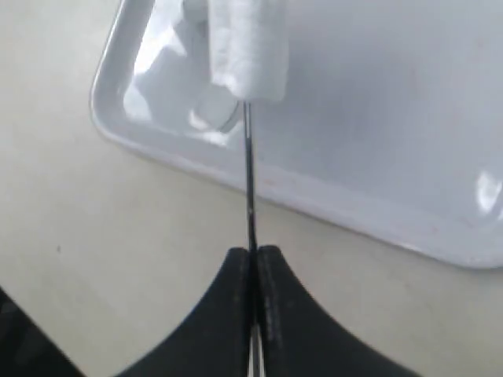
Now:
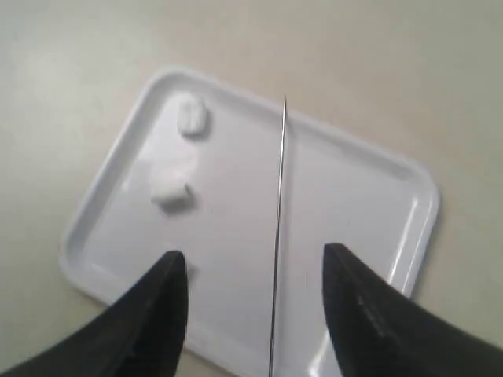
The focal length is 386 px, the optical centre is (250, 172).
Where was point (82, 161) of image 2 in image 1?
[101, 11]
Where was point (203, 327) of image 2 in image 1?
[279, 158]
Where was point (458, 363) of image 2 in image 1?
on the gripper
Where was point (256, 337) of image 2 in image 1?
[353, 154]
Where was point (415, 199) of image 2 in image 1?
out of view
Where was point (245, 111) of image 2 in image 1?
out of view
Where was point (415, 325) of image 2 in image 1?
on the gripper
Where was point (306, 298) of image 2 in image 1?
[419, 85]
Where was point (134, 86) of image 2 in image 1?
out of view
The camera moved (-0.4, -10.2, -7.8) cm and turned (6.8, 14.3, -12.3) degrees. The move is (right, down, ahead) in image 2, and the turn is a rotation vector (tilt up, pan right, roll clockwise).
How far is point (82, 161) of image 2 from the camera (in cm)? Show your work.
Same point in image 1: (101, 11)
Lens distortion: small
Without the rotation = (101, 11) rotated by (-6.8, -14.3, 12.3) degrees = (26, 6)
Shift in y = 6 − 161 = -155 px
Pixels from centre = 6 − 172 = -166 px
Depth = (focal length × move down − pixels from centre × move ahead) / shift = (386 × (-10.2) − (-166) × (-7.8)) / (-155) = (-3937.2 − 1294.8) / (-155) = -5232 / (-155) = 33.8 cm
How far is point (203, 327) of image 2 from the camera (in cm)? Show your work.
Same point in image 1: (279, 158)
Lens distortion: small
Without the rotation = (279, 158) rotated by (-6.8, -14.3, 12.3) degrees = (180, 200)
Shift in y = 200 − 327 = -127 px
Pixels from centre = 200 − 172 = 28 px
Depth = (focal length × move down − pixels from centre × move ahead) / shift = (386 × (-10.2) − 28 × (-7.8)) / (-127) = (-3937.2 − (-218.4)) / (-127) = -3718.8 / (-127) = 29.3 cm
